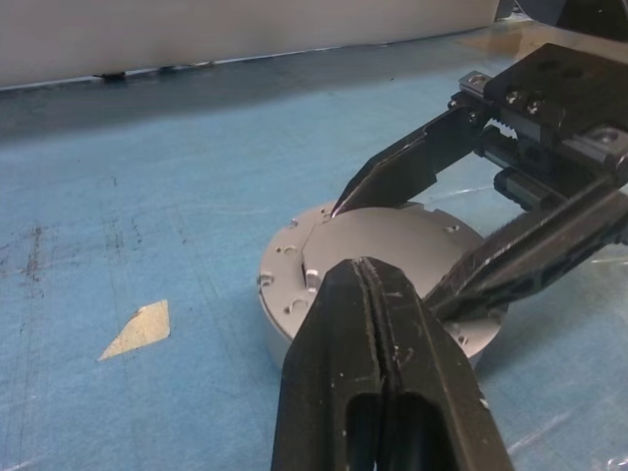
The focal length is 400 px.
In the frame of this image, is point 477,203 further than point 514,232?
Yes

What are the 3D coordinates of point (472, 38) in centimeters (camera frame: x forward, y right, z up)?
(70.8, 28.9, 35.9)

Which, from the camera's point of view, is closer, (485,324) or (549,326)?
(485,324)

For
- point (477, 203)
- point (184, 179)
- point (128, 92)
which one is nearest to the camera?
point (477, 203)

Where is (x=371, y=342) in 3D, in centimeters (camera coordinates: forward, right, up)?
(6.5, 1.0, -1.8)

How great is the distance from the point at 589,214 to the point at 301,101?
0.37 metres

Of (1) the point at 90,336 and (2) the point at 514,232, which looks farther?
(1) the point at 90,336

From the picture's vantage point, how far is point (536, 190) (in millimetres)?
149

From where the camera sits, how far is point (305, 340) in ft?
0.23

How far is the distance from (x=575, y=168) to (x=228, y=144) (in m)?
0.27

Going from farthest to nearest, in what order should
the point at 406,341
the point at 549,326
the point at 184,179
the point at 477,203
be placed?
the point at 184,179 → the point at 477,203 → the point at 549,326 → the point at 406,341

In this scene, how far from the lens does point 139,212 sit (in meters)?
0.26

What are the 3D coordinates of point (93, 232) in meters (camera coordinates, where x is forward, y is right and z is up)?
(0.240, -0.135, 0.002)

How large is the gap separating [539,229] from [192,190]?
225mm

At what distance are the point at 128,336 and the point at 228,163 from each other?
0.17 meters

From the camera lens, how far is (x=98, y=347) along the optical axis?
168mm

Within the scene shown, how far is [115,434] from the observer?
13.7cm

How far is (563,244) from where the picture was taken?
0.367 ft

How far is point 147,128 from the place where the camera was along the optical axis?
1.251 ft

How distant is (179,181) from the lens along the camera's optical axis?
0.951 feet

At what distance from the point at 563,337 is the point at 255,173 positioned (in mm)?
220

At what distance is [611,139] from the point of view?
4.49 inches

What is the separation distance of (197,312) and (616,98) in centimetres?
17.9
